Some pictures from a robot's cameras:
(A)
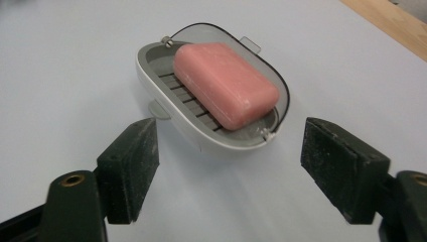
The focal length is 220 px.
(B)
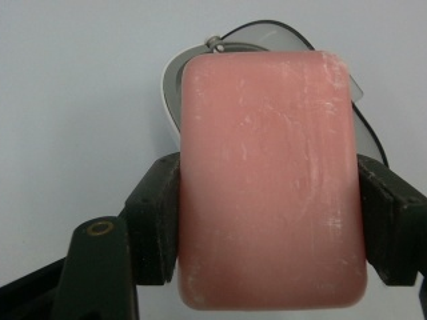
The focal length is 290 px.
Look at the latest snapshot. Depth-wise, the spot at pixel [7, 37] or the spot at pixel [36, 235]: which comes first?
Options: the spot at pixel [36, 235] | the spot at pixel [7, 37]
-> the spot at pixel [36, 235]
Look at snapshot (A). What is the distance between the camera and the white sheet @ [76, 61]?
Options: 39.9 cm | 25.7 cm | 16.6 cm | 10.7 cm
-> 25.7 cm
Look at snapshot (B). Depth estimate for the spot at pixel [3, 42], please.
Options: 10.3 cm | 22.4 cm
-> 22.4 cm
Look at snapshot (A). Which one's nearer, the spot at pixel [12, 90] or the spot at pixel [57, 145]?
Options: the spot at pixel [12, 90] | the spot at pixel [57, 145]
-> the spot at pixel [57, 145]
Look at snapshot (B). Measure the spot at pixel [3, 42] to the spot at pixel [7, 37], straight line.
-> 0.4 cm
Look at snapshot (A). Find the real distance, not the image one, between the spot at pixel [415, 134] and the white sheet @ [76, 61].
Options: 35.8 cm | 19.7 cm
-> 35.8 cm
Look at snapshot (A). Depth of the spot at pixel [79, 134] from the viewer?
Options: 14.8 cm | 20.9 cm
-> 20.9 cm
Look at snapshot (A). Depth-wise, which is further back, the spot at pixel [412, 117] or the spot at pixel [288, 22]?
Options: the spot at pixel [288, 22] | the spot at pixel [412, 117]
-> the spot at pixel [288, 22]
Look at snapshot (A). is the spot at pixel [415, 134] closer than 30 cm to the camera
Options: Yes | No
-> Yes
